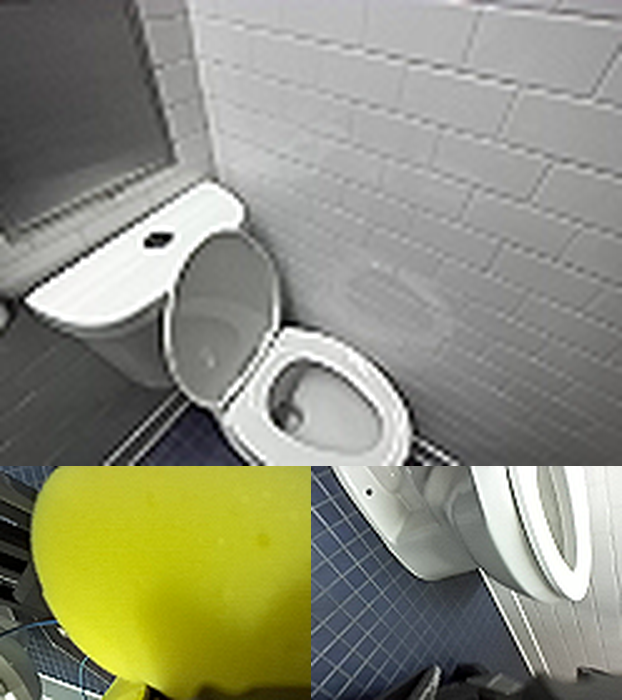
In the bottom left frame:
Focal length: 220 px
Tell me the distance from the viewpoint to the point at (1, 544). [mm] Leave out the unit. 191
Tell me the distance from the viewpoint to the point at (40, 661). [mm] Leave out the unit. 1250
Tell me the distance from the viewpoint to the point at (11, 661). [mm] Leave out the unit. 543
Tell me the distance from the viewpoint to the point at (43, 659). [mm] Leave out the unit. 1228
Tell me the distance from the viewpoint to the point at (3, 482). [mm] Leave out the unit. 196
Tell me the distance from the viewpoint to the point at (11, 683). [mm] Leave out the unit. 520
